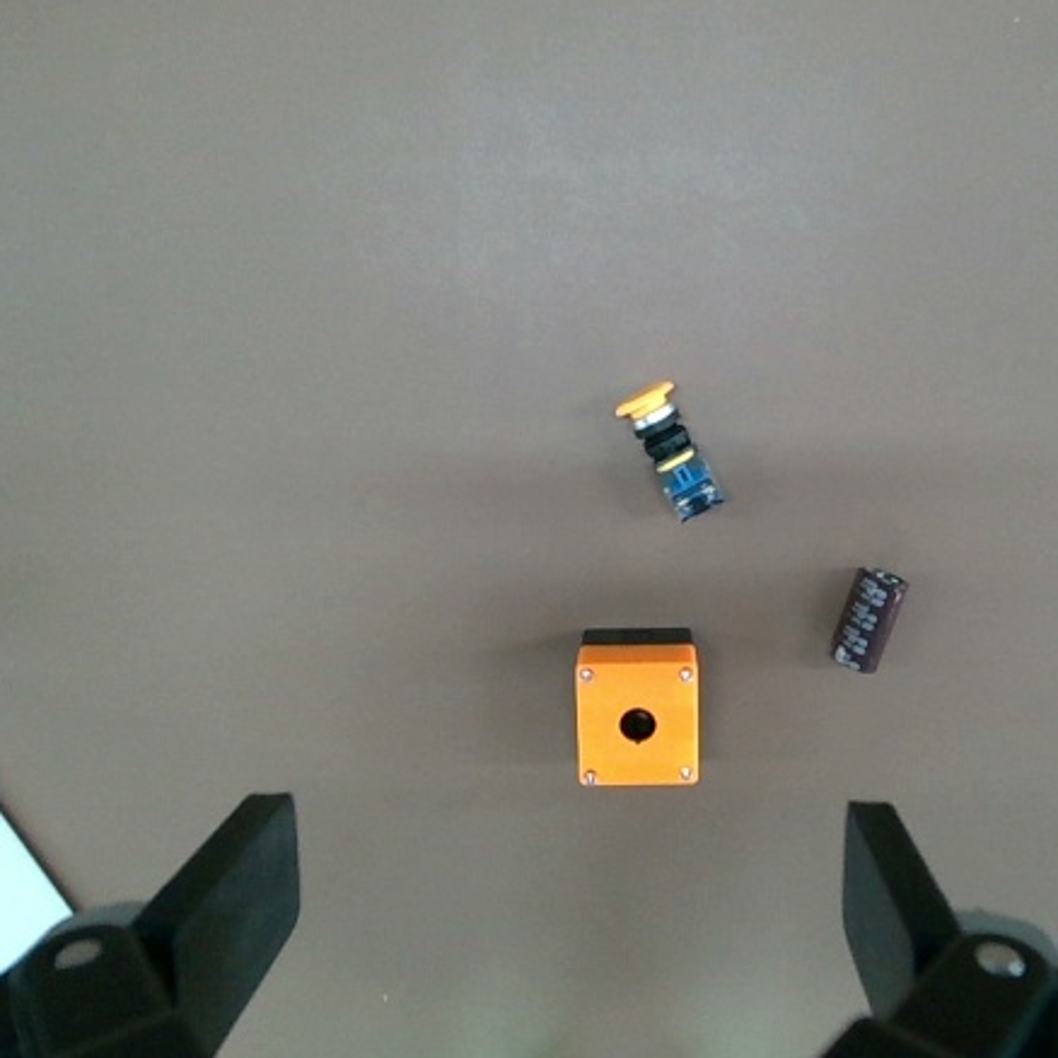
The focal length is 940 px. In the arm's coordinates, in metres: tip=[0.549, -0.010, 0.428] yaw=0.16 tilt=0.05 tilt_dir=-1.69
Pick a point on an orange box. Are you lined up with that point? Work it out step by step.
Orange box: pixel (638, 675)
Going straight down, the gripper lands at: (625, 470)
Offset right in the picture ~ 0.008 m
Offset up in the picture ~ -0.115 m
Picture right, in the arm's axes = (cos(yaw), sin(yaw)) = (cos(0.16), sin(0.16)) = (0.987, 0.159)
Picture up, in the arm's axes = (-sin(yaw), cos(yaw)) = (-0.159, 0.987)
Move = offset right * picture right + offset up * picture up = 0.008 * (0.987, 0.159) + (-0.115) * (-0.159, 0.987) = (0.026, -0.112) m
Goal = tip + move = (0.549, -0.010) + (0.026, -0.112) = (0.575, -0.122) m
Length of the move = sqrt(0.026**2 + (-0.112)**2) = 0.115 m
Lined up (within 0.02 m)? 0.115 >= 0.02, so no
